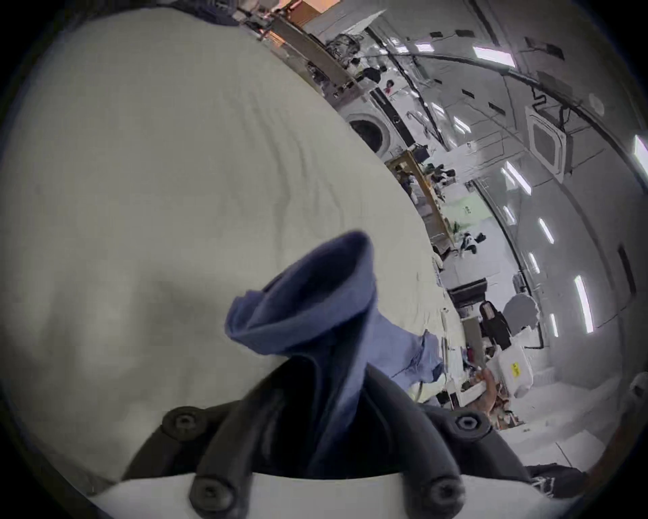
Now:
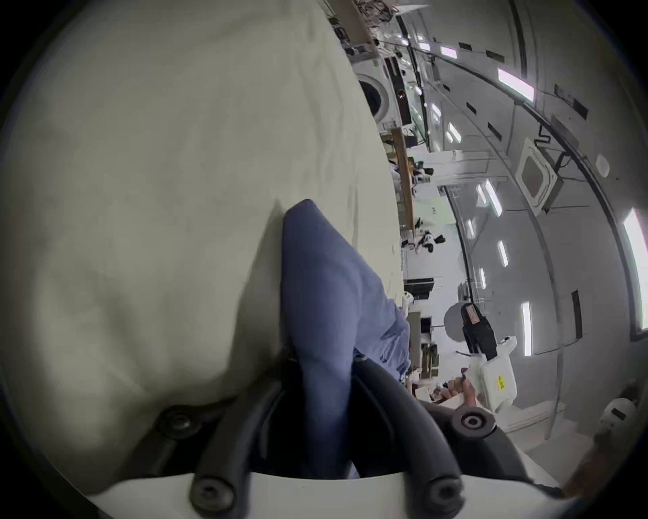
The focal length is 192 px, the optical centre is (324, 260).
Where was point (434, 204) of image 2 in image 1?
[466, 202]
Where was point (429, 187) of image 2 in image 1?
[456, 188]
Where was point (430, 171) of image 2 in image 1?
[452, 173]
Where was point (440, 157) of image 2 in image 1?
[457, 154]
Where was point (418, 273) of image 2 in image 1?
[469, 277]
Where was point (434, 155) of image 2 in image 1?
[451, 154]
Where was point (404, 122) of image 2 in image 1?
[408, 143]
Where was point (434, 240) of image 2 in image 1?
[475, 240]
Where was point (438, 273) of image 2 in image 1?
[490, 272]
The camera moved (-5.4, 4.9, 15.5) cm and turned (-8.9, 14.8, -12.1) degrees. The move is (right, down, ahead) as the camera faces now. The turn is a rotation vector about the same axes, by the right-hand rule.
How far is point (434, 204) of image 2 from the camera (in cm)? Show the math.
Same point in image 1: (466, 202)
Lens distortion: too large to triangulate
Depth ≈ 497.2 cm
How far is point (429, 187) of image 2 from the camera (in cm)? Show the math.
Same point in image 1: (456, 188)
Lens distortion: too large to triangulate
Depth ≈ 604.5 cm
